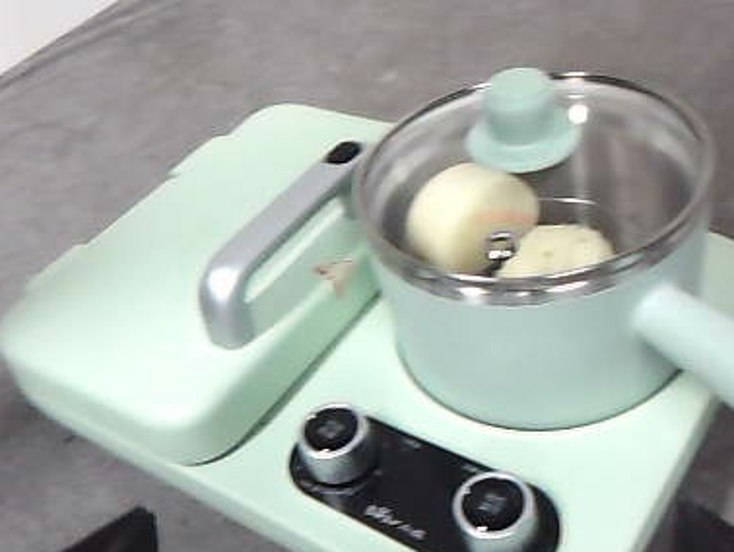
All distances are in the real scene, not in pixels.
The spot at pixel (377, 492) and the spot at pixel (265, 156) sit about 250 mm from each other.
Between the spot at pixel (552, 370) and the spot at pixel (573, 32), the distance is 495 mm.
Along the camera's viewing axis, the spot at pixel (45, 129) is 844 mm out.
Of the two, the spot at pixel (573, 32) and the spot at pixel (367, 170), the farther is the spot at pixel (573, 32).
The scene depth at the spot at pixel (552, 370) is 365 mm.
